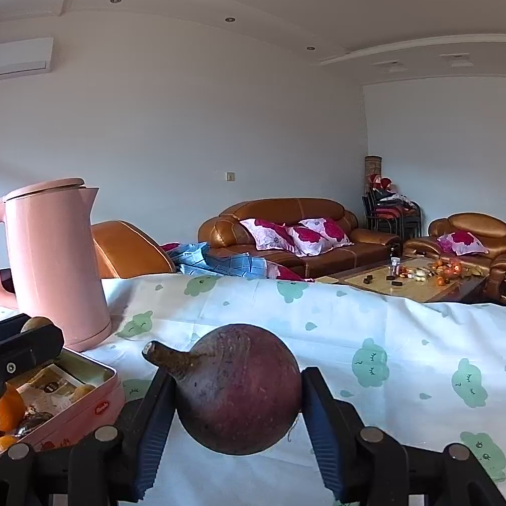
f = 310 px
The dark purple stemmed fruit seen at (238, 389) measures 5 centimetres across.
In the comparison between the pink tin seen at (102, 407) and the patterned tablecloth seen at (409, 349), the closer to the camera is the pink tin.
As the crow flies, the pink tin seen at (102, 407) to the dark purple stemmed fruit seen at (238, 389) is 18 centimetres.
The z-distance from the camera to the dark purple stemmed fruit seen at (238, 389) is 9 centimetres.
